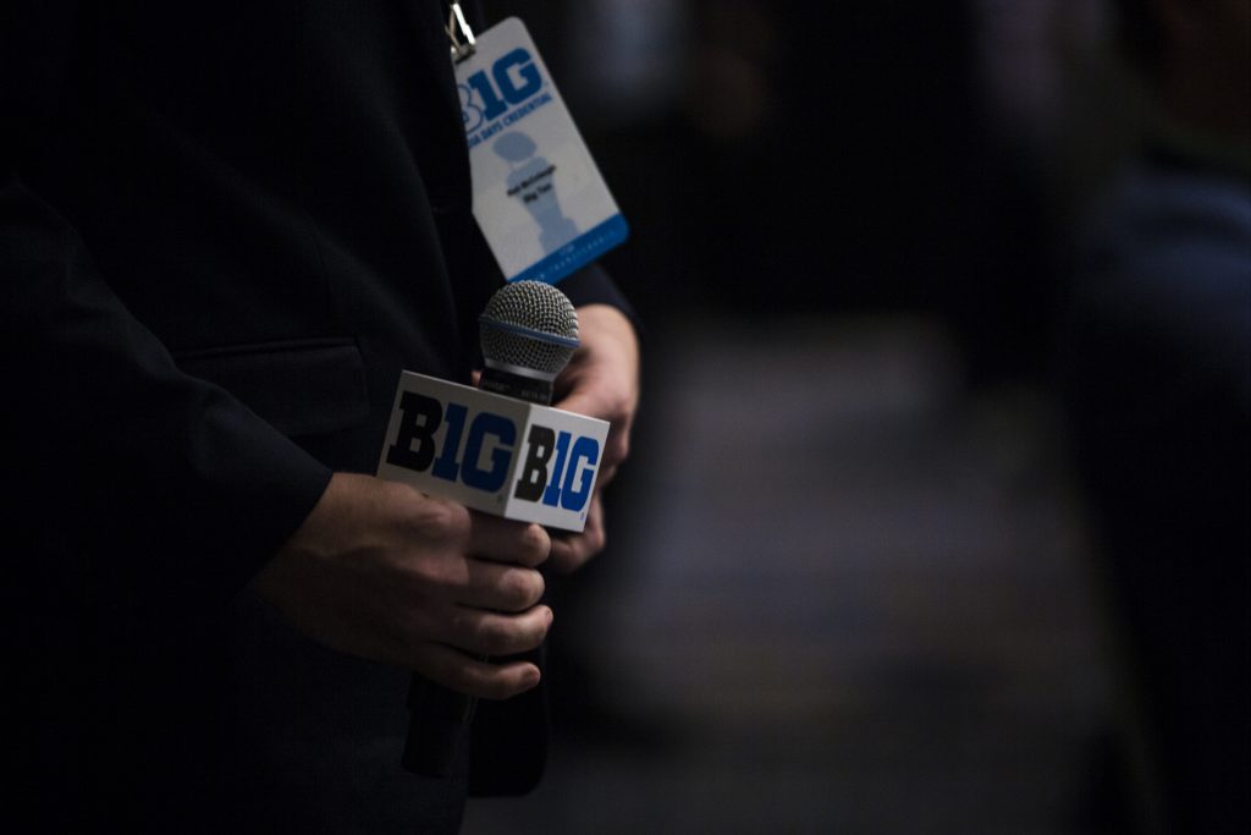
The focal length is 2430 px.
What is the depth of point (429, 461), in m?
1.07
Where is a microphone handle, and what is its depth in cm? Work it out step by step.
Pixel: (434, 698)
Edge pixels: (423, 774), (521, 375)
Size in pixels = √((521 - 423)² + (774 - 375)²) = 411 px
Actual size ≈ 18.5 cm
Distance = focal length · actual size / size in pixels = 2430 · 18.5 / 411 = 109.4 cm
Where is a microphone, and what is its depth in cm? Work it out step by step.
Pixel: (521, 374)
Edge pixels: (426, 776), (539, 284)
Size in pixels = √((539 - 426)² + (776 - 284)²) = 505 px
Actual size ≈ 22.7 cm
Distance = focal length · actual size / size in pixels = 2430 · 22.7 / 505 = 109.2 cm
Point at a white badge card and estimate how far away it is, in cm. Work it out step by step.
Pixel: (530, 163)
Edge pixels: (488, 31), (566, 273)
Size in pixels = √((566 - 488)² + (273 - 31)²) = 254 px
Actual size ≈ 13.4 cm
Distance = focal length · actual size / size in pixels = 2430 · 13.4 / 254 = 128.2 cm
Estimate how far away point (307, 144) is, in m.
1.15
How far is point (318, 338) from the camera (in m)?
1.15
